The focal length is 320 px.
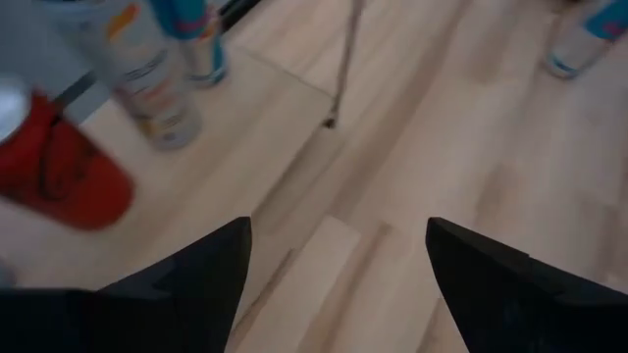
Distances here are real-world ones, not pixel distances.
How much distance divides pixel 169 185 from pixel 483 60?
433 millimetres

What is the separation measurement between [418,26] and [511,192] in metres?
0.269

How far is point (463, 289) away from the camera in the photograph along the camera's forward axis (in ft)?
0.281

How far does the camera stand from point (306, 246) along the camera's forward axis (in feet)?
1.040

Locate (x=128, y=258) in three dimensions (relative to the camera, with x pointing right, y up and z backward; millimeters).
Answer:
(-155, -65, -259)

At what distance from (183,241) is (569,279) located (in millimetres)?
264

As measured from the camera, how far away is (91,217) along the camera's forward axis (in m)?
0.244

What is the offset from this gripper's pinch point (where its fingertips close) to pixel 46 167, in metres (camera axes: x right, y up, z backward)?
(-0.169, 0.026, -0.076)

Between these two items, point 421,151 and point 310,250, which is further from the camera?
point 421,151

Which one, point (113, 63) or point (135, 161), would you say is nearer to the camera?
point (113, 63)

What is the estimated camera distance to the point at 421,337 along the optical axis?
0.288 meters

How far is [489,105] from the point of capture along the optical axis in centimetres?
40.6

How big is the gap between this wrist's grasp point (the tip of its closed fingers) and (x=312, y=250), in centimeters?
21.3

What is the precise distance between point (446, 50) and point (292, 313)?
397mm

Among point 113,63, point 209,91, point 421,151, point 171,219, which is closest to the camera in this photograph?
point 113,63

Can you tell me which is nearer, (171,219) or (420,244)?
(171,219)

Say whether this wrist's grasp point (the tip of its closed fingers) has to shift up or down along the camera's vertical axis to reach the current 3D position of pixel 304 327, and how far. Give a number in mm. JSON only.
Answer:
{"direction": "down", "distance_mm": 115}

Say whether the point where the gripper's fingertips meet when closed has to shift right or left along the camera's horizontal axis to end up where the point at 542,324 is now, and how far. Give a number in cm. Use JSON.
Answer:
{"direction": "right", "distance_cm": 3.4}

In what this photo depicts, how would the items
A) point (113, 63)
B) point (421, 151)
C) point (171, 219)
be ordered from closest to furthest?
point (113, 63) < point (171, 219) < point (421, 151)

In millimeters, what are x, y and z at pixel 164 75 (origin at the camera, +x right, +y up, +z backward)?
(-111, 77, -232)

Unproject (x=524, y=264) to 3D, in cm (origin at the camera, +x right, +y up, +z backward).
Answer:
(4.8, -2.0, -7.2)

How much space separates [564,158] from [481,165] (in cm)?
10.8

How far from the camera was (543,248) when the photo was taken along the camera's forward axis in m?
0.330

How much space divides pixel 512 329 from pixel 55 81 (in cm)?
185.4

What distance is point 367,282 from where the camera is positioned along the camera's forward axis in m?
0.306

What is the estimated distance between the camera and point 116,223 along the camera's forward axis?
10.66 inches

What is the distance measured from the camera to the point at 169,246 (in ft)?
0.872
